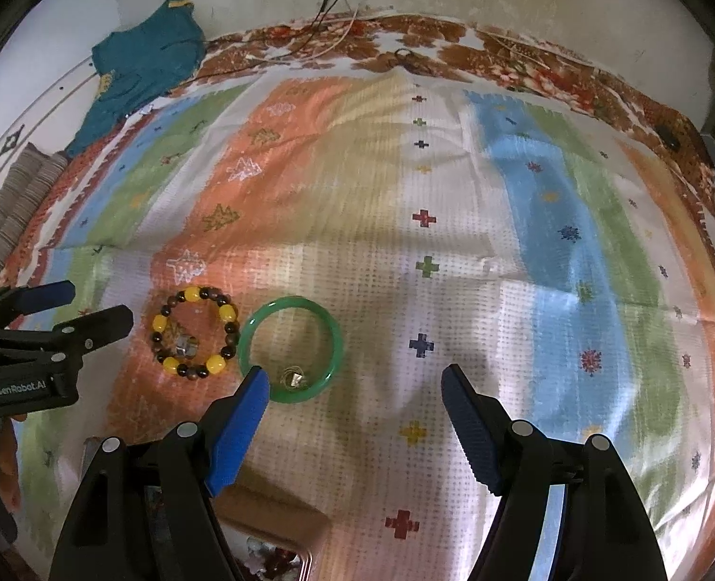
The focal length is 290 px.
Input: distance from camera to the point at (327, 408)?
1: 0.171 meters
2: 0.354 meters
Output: 1
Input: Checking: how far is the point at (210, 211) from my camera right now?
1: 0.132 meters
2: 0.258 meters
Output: 2
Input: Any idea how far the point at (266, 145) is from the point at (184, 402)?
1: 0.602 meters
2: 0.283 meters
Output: 2
